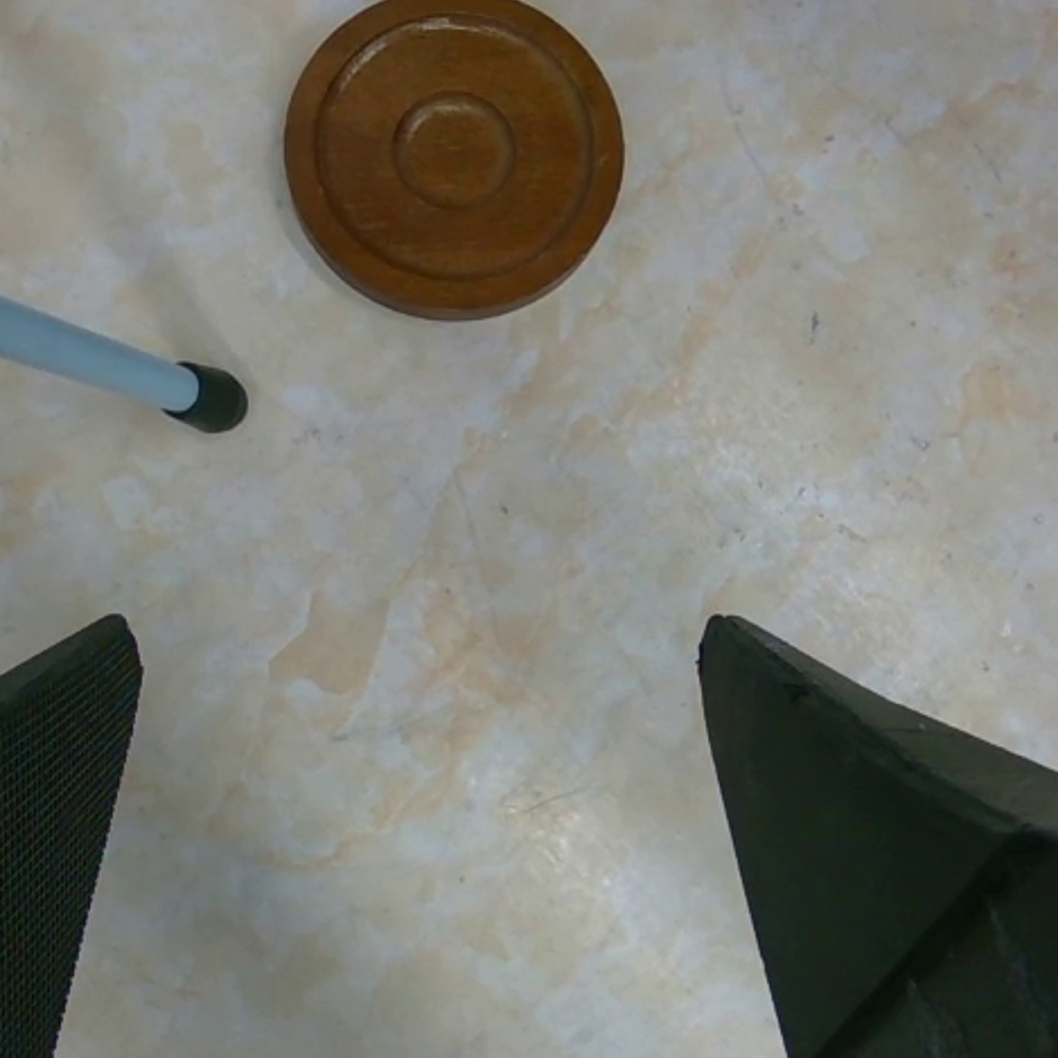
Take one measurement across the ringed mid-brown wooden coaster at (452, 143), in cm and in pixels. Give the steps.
Physical span ≈ 11.0 cm
Opposite edges: (285, 154), (623, 154)
Apparent span = 623 − 285 = 338 px
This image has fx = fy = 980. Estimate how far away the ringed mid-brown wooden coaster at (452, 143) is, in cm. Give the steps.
Depth = focal length × physical span ÷ apparent span = 980 × 11.0 ÷ 338 = 31.9 cm
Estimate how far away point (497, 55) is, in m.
0.319
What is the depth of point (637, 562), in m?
0.313
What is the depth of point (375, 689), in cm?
30.6
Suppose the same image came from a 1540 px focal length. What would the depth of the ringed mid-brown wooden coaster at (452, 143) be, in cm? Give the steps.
Depth = focal length × physical span ÷ apparent span = 1540 × 11.0 ÷ 338 = 50.1 cm
